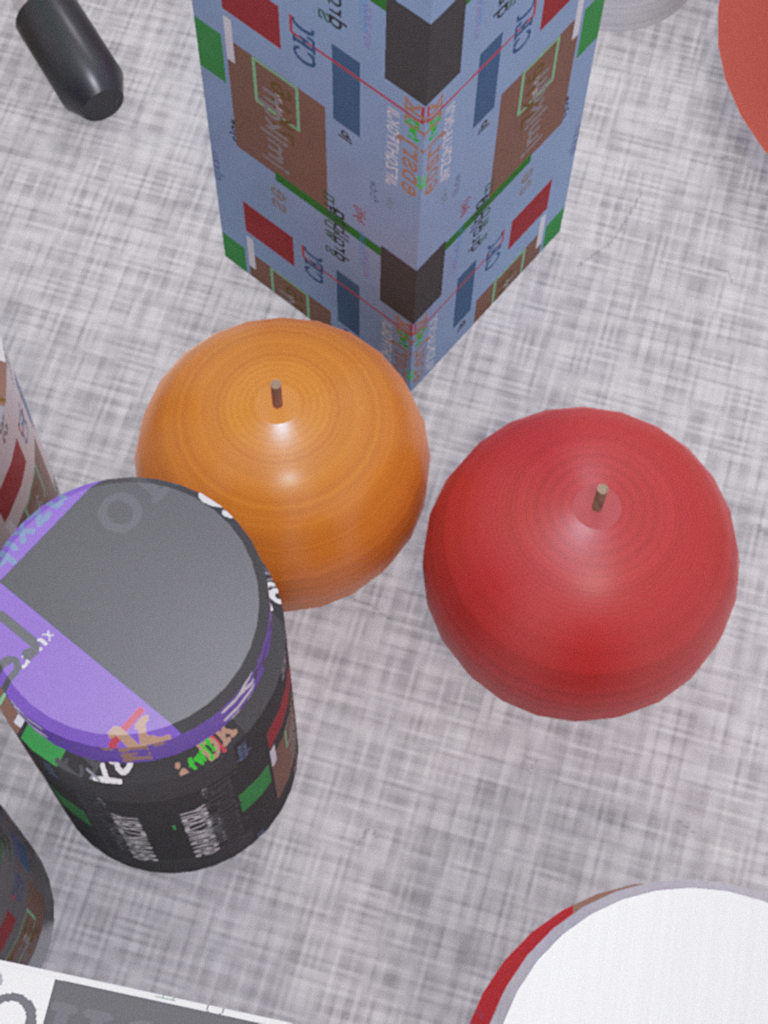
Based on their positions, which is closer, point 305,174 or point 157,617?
point 157,617

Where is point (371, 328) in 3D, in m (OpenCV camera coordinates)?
(-0.003, -0.049, 0.478)

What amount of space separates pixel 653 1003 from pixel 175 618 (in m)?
0.116

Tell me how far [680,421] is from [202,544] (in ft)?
0.600

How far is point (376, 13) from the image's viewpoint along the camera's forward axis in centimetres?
35.8

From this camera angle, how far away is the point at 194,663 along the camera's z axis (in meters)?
0.346

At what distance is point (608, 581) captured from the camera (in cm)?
40.2

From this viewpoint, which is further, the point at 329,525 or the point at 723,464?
the point at 723,464

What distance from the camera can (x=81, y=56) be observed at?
51.3 cm

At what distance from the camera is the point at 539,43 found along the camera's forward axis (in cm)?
40.4

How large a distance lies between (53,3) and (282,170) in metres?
0.123

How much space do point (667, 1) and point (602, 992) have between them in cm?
33.5

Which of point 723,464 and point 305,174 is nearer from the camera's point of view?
point 305,174

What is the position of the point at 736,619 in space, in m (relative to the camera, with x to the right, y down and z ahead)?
(0.092, 0.028, 0.470)

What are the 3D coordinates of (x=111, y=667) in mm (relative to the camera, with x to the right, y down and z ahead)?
(-52, 30, 346)

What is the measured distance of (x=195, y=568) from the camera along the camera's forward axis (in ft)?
1.161

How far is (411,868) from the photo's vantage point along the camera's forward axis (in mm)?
444

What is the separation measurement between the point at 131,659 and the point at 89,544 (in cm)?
2.6

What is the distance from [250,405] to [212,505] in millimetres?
63

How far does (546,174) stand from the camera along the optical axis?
470 mm

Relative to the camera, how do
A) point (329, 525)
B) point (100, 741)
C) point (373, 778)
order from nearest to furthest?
1. point (100, 741)
2. point (329, 525)
3. point (373, 778)

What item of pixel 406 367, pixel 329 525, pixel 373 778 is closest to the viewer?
pixel 329 525

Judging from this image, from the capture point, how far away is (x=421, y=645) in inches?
18.37
